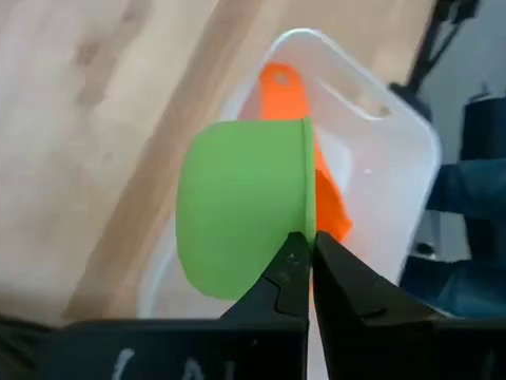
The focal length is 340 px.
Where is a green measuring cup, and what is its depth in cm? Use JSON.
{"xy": [239, 211], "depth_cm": 10.8}
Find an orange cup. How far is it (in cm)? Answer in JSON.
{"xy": [292, 95], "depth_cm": 26.1}
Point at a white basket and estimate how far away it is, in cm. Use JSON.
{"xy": [396, 137], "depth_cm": 24.9}
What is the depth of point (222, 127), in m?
0.128
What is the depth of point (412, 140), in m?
0.237
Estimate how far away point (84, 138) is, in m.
0.205
